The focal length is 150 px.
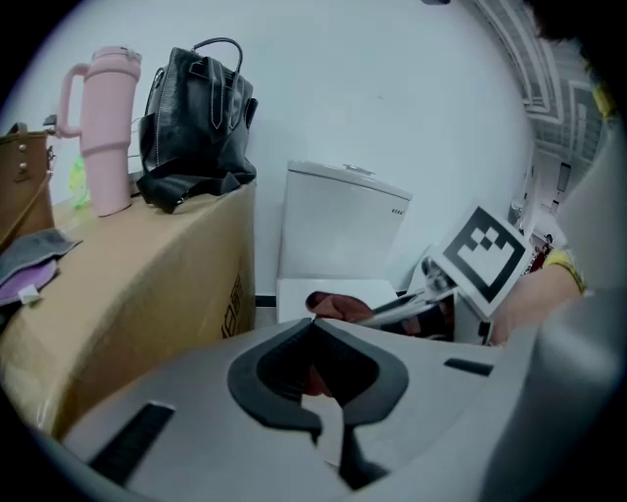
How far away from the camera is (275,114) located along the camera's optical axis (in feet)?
1.173

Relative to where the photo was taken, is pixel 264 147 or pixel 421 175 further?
pixel 421 175

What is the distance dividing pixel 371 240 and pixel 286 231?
243 millimetres

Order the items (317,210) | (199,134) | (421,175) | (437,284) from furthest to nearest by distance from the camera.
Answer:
(421,175) → (317,210) → (199,134) → (437,284)

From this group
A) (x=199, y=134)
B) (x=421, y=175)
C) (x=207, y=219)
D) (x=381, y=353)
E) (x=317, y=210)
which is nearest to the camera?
(x=381, y=353)

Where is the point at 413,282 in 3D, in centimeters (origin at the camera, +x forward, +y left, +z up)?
(82.5, -63.7, -20.8)

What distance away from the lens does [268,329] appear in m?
0.087

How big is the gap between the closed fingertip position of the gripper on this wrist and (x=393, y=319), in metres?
0.062

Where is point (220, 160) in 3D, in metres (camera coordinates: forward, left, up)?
(0.231, 0.177, 0.172)

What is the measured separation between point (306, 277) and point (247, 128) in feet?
1.488

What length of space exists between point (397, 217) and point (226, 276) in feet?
1.480

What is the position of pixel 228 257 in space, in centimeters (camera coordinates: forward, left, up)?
(25.4, 15.8, -1.3)

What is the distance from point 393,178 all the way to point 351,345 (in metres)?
0.669

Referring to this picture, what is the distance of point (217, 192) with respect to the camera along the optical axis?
0.186 meters

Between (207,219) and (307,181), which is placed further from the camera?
(307,181)

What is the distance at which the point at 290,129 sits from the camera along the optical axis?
0.393 m

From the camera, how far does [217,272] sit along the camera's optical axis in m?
0.197

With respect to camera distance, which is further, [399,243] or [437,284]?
[399,243]

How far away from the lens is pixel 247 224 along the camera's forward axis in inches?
15.82

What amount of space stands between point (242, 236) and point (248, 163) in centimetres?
19.6

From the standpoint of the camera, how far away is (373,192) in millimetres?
338

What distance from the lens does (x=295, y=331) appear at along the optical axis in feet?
0.285

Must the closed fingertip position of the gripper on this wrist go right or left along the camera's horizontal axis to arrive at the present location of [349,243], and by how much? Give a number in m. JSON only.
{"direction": "right", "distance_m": 0.091}

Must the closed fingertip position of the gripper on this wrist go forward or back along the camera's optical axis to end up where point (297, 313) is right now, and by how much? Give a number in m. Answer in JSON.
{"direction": "forward", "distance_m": 0.198}

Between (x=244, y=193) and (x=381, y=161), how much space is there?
51.3 centimetres

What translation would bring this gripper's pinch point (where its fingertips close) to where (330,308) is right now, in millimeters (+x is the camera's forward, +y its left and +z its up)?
(53, -12, -14)

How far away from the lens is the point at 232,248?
27.6cm
